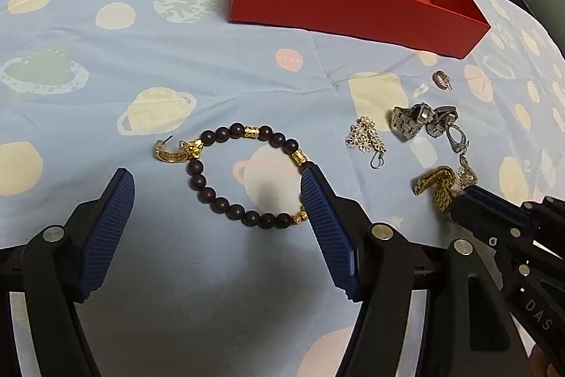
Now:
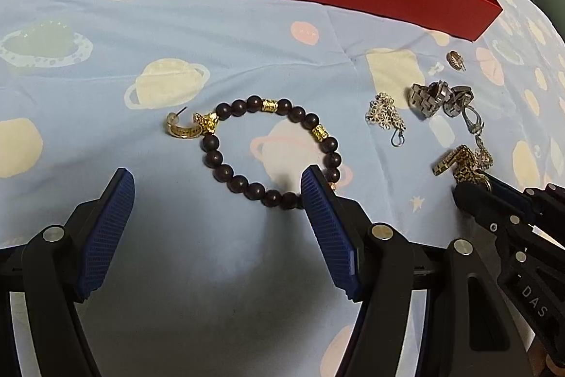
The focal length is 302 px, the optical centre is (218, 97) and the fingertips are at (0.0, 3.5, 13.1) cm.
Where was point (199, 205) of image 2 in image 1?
[184, 224]
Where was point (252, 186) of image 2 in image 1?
[233, 207]
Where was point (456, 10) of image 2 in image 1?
[444, 29]
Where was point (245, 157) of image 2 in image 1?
[227, 180]
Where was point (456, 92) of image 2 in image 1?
[439, 112]
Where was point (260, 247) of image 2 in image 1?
[239, 263]
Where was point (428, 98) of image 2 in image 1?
[409, 121]
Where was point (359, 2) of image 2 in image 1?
[345, 27]
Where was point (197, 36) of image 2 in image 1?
[185, 65]
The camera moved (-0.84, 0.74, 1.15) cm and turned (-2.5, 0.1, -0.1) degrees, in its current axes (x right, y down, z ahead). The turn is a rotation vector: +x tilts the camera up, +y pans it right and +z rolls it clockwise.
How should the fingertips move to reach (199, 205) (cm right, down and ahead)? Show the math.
Same point in image 1: (184, 224)
Lens distortion: too large to triangulate
Depth by eye ~ 12.3 cm
Right of the camera ~ -0.8 cm
Down from the camera ~ 4.6 cm
From the fingertips = (right, down, depth) - fingertips = (-0.8, 4.6, 12.3) - (0.0, 3.5, 13.1) = (-0.8, 1.1, -0.8) cm
Would closing now pinch that exact spot? yes
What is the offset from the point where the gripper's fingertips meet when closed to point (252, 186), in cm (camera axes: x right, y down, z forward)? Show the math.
Same point in image 1: (233, 207)
Lens distortion: small
With the camera's turn undone = (233, 207) rotated by (2.5, -0.1, 0.1) degrees = (232, 192)
Parallax in x = 232 - 252 = -20 px
Pixels from centre = 232 - 218 = 14 px
Depth = (focal length * move right - pixels from centre * move ahead) / parallax = (302 * (-0.84) - 14 * 1.15) / (-20) = (-253.68 - 16.1) / (-20) = -269.78 / (-20) = 13.5 cm
Right of the camera = (x - centre x) * depth / focal length = (252 - 218) * 13.5 / 302 = 1.5 cm
Down from the camera = (y - centre y) * depth / focal length = (186 - 97) * 13.5 / 302 = 4.0 cm
From the fingertips = (right, down, depth) - fingertips = (1.5, 4.0, 13.5) - (0.0, 3.5, 13.1) = (1.5, 0.5, 0.4) cm
Would closing now pinch that exact spot? yes
